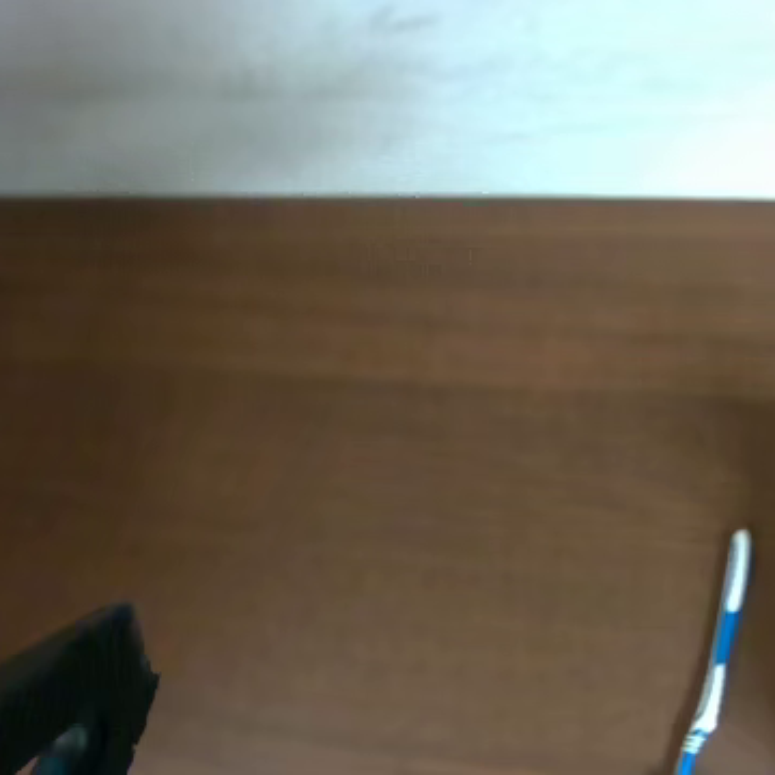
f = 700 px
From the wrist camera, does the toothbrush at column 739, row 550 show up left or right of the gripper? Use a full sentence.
Aligning the TCP with the toothbrush at column 739, row 550 requires a shift to the right.
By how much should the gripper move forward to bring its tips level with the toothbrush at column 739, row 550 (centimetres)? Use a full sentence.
The forward offset of the toothbrush at column 739, row 550 from the gripper's fingertips along the approach axis is 26.7 cm.
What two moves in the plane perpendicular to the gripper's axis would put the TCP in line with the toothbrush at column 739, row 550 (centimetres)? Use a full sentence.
The gripper should go 15.0 cm to the right and 20.1 cm down.
